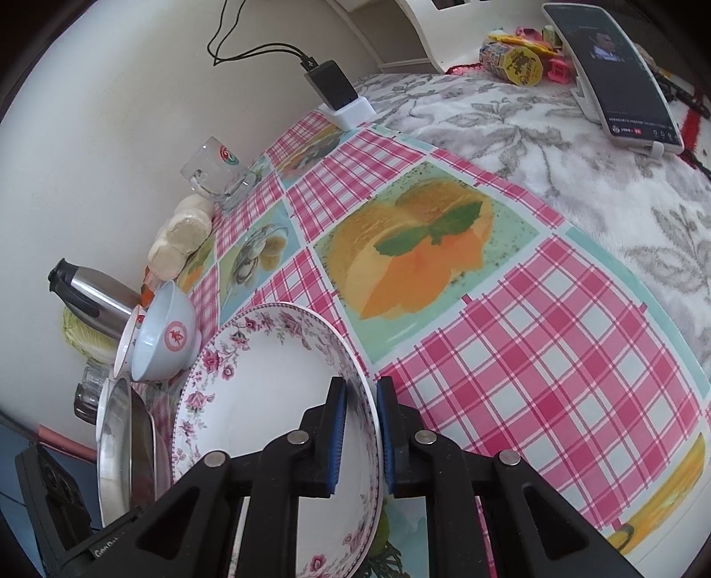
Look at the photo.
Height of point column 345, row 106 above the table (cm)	2.7
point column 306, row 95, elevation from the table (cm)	3.2
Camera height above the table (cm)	11.7
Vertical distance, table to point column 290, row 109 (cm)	2.9
